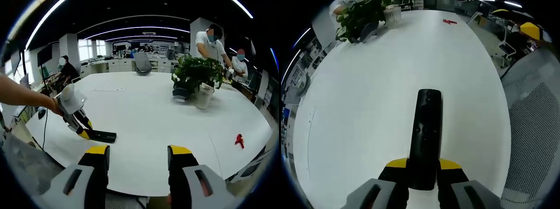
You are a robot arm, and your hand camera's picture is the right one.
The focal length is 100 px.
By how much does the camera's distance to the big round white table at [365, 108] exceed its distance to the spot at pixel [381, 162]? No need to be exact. 42 millimeters.
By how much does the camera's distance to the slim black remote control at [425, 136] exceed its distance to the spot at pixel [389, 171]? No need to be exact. 47 millimeters.
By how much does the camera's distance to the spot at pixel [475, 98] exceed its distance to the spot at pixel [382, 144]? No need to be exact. 27 millimeters.
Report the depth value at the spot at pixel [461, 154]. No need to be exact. 119 millimeters.
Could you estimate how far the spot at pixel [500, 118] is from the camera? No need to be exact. 138 millimeters.
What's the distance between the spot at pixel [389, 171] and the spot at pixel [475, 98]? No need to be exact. 177 millimeters.
